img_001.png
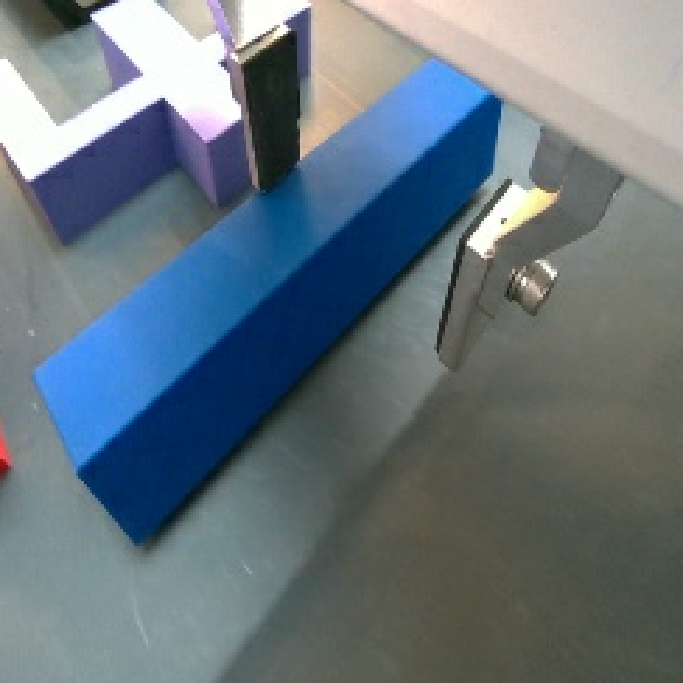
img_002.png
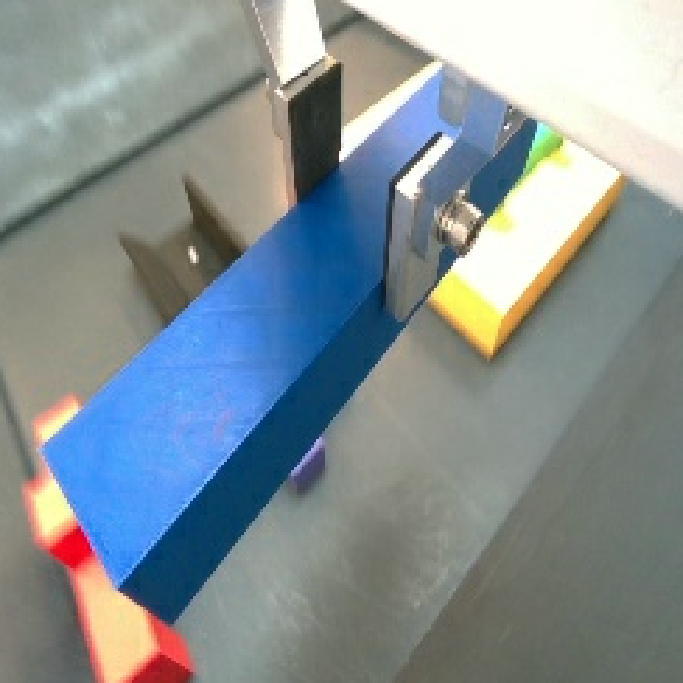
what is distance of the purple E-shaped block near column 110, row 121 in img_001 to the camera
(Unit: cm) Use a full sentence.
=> The purple E-shaped block near column 110, row 121 in img_001 is at a depth of 19 centimeters.
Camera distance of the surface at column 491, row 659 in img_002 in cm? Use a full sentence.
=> The surface at column 491, row 659 in img_002 lies at roughly 25 centimeters from the camera.
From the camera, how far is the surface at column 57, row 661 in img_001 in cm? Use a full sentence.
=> From the lens, the surface at column 57, row 661 in img_001 is about 13 centimeters away.
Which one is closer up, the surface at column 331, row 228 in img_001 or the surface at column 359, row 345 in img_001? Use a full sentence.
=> Measured from the camera, the closer of the surface at column 331, row 228 in img_001 and the surface at column 359, row 345 in img_001 is the surface at column 331, row 228 in img_001.
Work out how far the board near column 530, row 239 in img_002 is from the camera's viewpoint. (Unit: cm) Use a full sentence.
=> The board near column 530, row 239 in img_002 has a depth from the camera of 40 centimeters.
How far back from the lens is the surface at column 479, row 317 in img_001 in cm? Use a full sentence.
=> The estimated depth of the surface at column 479, row 317 in img_001 from the camera is 12 centimeters.
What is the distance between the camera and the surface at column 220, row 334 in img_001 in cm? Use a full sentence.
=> Seen from the camera, the surface at column 220, row 334 in img_001 lies at a depth of 13 centimeters.
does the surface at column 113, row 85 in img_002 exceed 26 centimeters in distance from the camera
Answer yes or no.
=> Yes
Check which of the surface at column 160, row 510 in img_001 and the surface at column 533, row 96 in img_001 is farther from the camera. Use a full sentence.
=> Looking at the surface at column 160, row 510 in img_001 and the surface at column 533, row 96 in img_001, the one further back is the surface at column 160, row 510 in img_001.
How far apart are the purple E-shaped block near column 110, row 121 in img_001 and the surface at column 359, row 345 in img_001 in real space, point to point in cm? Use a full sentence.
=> The real-world distance between the purple E-shaped block near column 110, row 121 in img_001 and the surface at column 359, row 345 in img_001 is approximately 13 centimeters.
